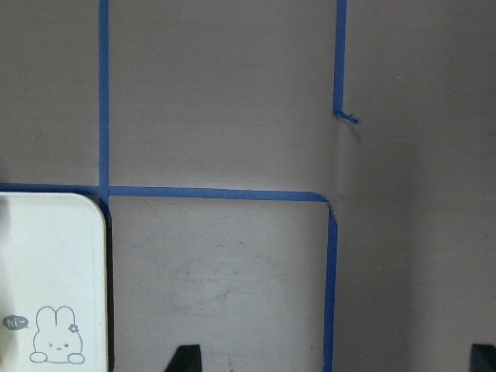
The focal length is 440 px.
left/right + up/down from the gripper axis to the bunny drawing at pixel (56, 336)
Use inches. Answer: left by 11.2 and down by 5.1
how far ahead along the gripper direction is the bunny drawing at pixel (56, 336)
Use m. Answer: 0.297
